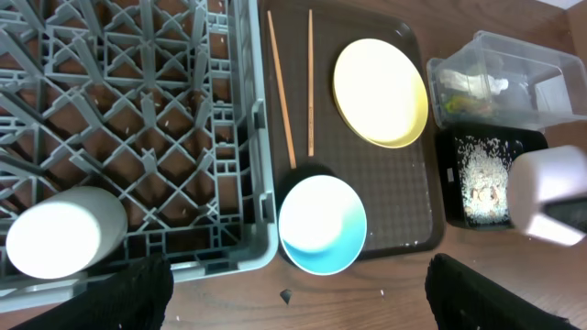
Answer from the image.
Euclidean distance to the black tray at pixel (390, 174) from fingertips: 16.1 in.
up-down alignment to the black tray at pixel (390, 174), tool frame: Down 5.9 in.
